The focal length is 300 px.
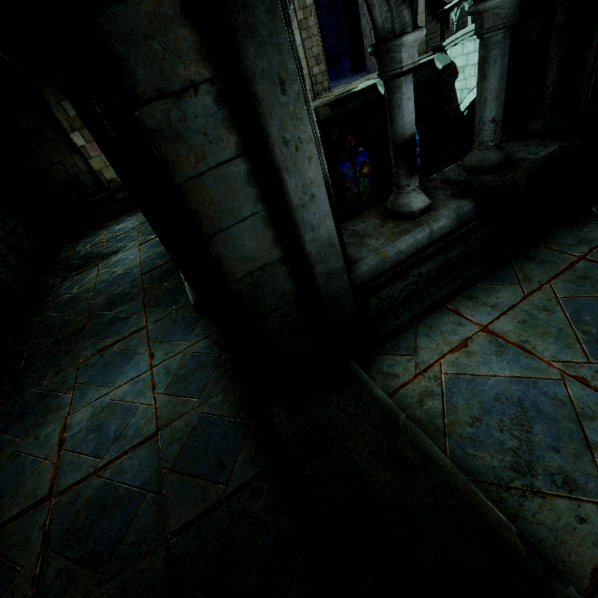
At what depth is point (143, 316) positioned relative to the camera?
177 inches

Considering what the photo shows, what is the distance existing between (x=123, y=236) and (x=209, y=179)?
8.27 metres

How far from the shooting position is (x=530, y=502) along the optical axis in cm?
172

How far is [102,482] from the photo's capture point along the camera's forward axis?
260cm

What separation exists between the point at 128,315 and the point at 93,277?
2760 mm

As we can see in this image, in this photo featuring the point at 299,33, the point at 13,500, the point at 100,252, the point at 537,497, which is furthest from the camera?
the point at 299,33

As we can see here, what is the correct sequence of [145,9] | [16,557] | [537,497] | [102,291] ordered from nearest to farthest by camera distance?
[145,9], [537,497], [16,557], [102,291]

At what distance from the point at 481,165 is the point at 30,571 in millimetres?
4934

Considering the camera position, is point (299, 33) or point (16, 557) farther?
point (299, 33)

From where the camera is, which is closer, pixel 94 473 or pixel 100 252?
pixel 94 473

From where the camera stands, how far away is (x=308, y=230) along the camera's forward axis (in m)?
1.90

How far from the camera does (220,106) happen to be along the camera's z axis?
1.46m

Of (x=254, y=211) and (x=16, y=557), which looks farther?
(x=16, y=557)

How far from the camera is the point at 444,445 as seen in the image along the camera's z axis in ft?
6.79

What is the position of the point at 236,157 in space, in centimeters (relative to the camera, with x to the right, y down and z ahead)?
(-33, -76, 160)

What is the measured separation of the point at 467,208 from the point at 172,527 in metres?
3.35

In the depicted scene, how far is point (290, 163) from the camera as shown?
1661 millimetres

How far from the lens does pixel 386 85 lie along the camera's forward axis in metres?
2.14

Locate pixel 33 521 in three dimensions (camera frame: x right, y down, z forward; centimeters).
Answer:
(-221, 185, 248)

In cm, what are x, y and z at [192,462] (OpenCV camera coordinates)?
(-86, 133, 243)

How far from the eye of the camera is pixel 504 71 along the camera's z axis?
242 cm

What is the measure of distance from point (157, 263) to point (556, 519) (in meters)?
6.33

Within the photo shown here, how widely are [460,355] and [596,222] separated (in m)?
2.43
